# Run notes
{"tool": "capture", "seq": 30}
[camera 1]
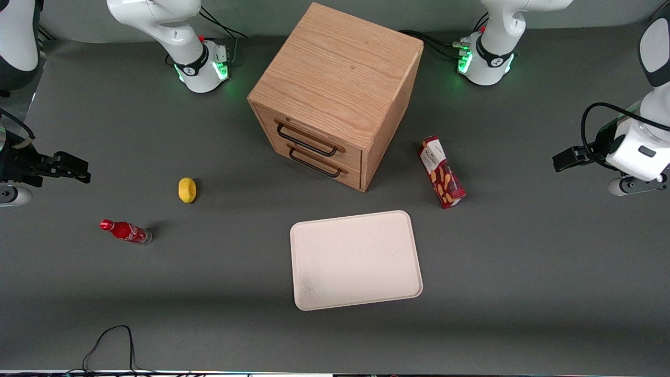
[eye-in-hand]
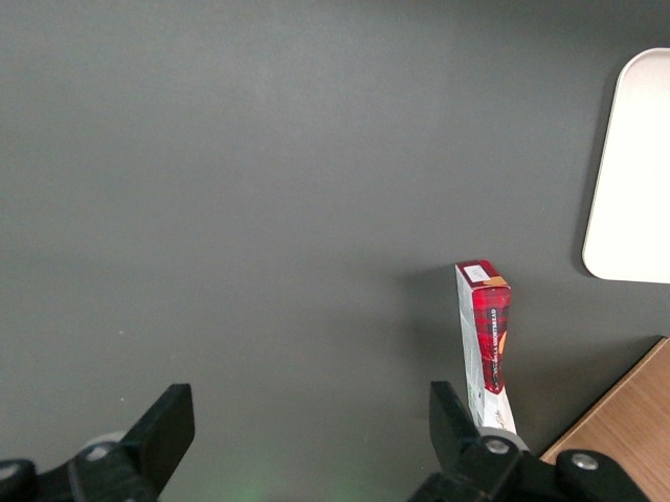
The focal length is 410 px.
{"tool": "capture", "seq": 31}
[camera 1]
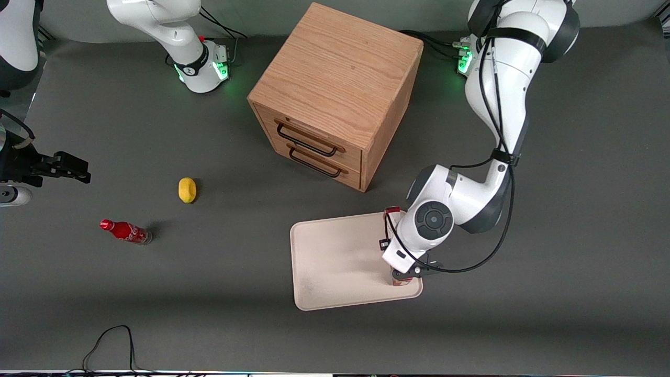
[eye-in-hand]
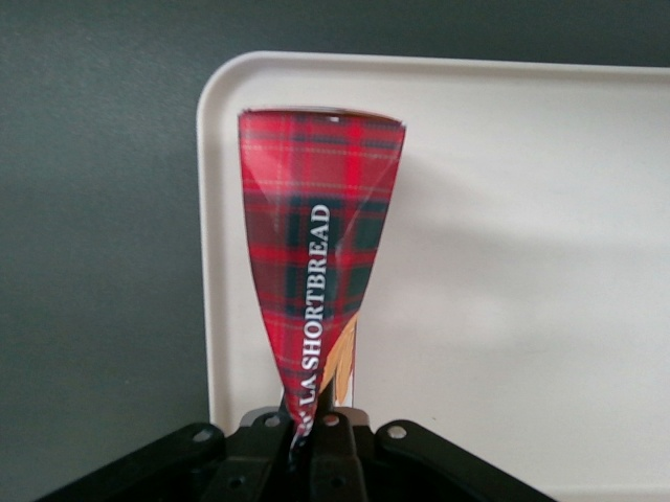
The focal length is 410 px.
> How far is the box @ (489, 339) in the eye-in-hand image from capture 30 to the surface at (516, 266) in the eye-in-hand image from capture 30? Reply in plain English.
Straight line: 135 millimetres.
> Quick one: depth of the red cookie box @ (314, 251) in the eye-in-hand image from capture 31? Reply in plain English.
Roughly 104 millimetres.
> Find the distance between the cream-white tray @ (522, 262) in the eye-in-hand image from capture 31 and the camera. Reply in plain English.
234 millimetres from the camera.
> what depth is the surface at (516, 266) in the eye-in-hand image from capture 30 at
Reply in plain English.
The camera is 522 millimetres from the surface at (516, 266) in the eye-in-hand image from capture 30.
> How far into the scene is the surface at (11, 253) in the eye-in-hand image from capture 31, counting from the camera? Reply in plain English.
Roughly 222 millimetres from the viewpoint.
